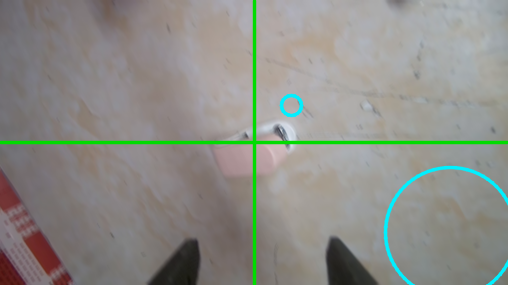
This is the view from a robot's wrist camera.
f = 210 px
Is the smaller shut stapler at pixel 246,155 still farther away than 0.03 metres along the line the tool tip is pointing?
Yes.

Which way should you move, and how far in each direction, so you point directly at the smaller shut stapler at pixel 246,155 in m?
0.012 metres left; 0.006 metres up.

